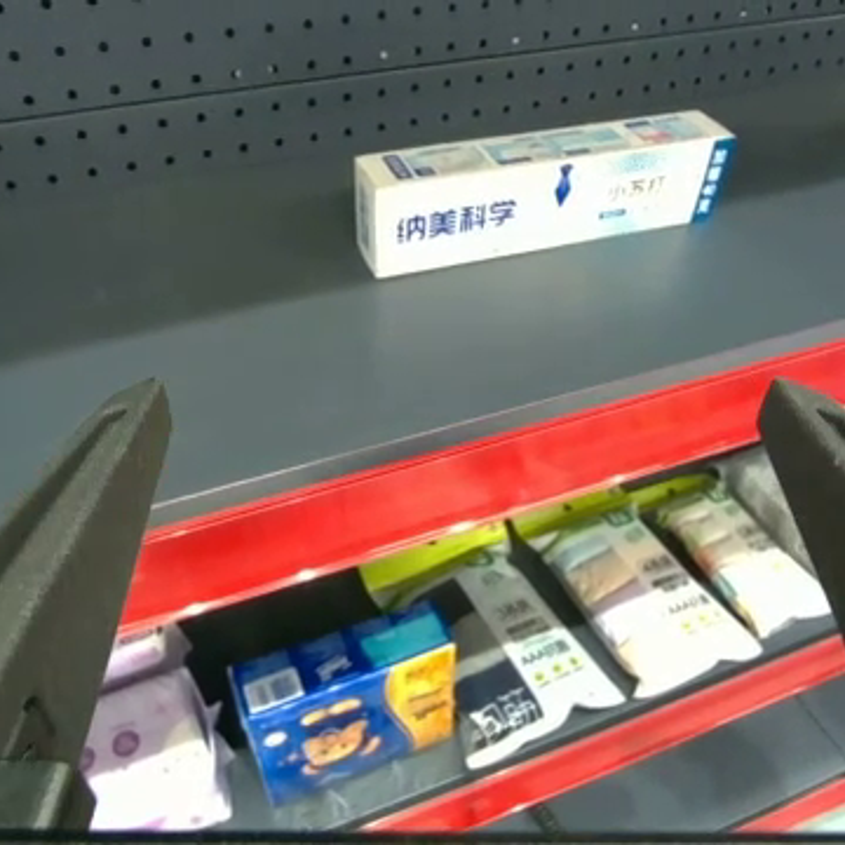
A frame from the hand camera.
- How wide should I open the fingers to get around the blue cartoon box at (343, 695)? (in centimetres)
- 15.8 cm
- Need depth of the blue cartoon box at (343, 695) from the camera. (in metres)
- 0.556 m
